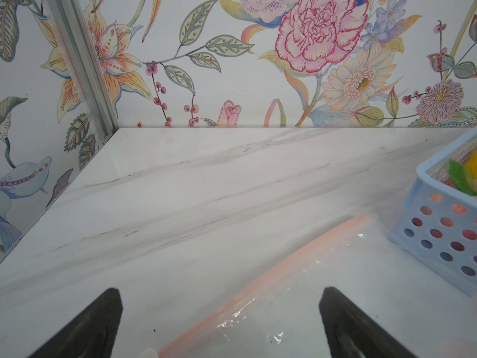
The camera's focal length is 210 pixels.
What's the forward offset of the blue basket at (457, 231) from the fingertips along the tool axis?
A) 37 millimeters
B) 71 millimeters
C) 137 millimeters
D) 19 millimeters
B
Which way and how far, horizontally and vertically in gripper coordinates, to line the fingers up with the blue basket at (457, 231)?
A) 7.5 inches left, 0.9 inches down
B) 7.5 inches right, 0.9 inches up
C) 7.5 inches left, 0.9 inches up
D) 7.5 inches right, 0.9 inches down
D
